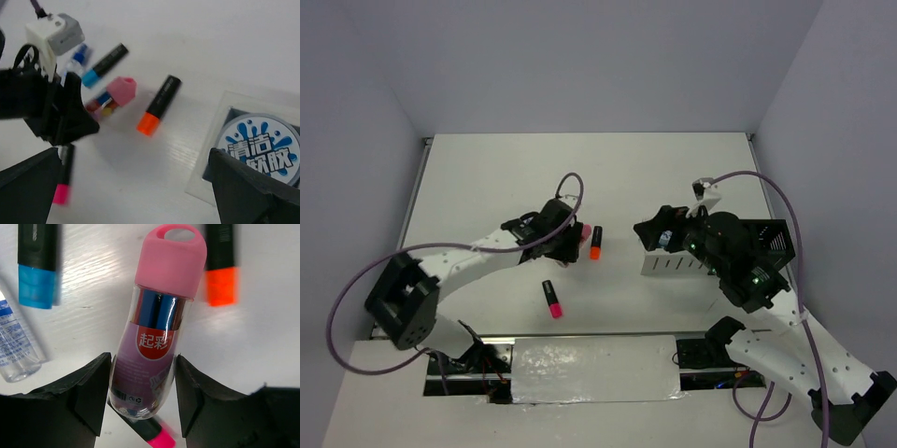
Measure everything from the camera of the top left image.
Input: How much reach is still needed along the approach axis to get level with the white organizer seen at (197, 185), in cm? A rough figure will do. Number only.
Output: 3
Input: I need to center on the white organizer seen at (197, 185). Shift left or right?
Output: right
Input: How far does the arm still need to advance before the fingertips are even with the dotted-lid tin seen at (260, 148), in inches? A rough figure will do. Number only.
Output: 1
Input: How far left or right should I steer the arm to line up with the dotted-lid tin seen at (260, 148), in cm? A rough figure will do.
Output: right: 9
